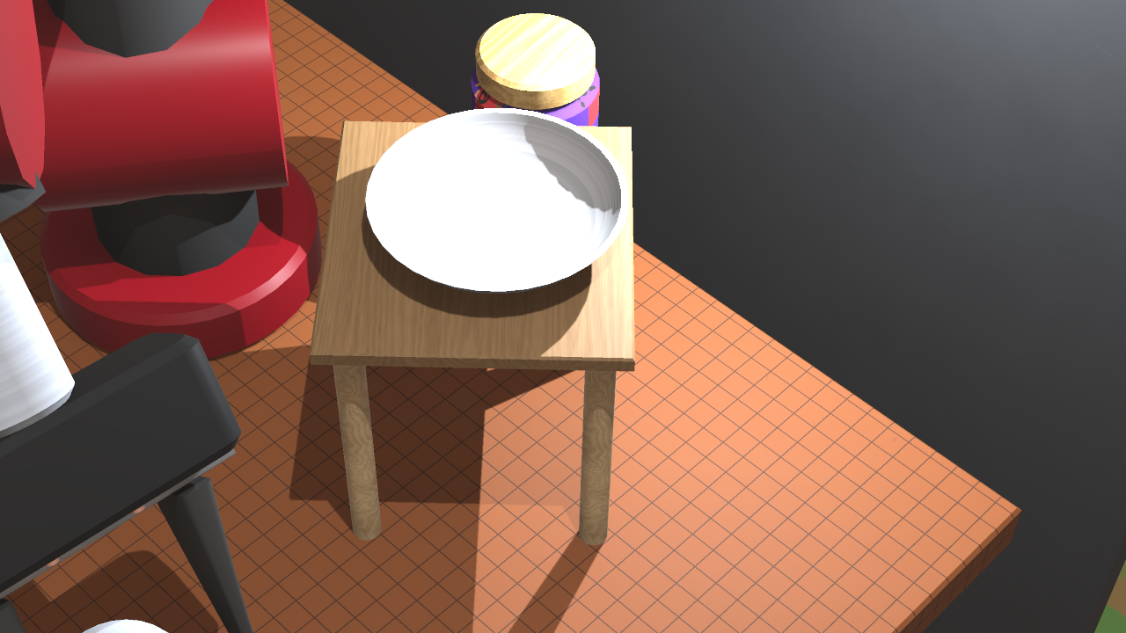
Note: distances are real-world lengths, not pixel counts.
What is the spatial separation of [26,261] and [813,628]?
44.7 centimetres

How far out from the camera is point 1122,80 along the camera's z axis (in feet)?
2.80

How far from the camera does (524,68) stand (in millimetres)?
838

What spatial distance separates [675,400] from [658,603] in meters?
0.12

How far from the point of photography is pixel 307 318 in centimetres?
92.3

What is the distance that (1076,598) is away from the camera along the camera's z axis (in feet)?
3.58

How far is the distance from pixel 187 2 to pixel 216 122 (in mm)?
54

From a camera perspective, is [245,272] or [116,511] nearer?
[116,511]

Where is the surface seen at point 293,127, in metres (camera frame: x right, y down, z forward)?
(-0.151, -0.106, 1.020)

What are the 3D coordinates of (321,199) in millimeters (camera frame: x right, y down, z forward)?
(-130, -63, 981)

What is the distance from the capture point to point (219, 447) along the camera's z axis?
24.89 inches

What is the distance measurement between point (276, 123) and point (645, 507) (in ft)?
0.80

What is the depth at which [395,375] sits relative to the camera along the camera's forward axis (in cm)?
89.8

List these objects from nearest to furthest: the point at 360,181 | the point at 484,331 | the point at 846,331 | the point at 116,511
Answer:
1. the point at 116,511
2. the point at 484,331
3. the point at 360,181
4. the point at 846,331

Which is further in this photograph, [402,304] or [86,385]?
[402,304]

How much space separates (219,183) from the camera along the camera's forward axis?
84.2cm

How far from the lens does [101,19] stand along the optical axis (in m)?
0.80
